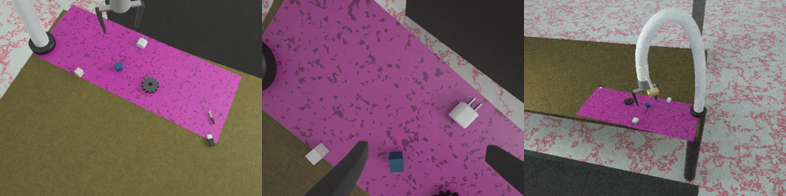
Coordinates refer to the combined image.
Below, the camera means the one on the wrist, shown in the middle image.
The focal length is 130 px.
Input: Along the approach axis only, how far from the fingertips to the cube at x=396, y=162?
Output: I'd say 8.5 centimetres.
Input: what move, relative to the hand itself, reaches the charger at x=464, y=113
Output: The fingertips need to go 7.3 centimetres right, 0.7 centimetres up and 8.9 centimetres forward.
Input: Does the robot need to move its hand up or down, as its camera sees things, to point at the cube at x=396, y=162?
Output: That's a move down.
Input: sideways move needed to align with the cube at x=396, y=162?
Output: Around 2.4 centimetres left.
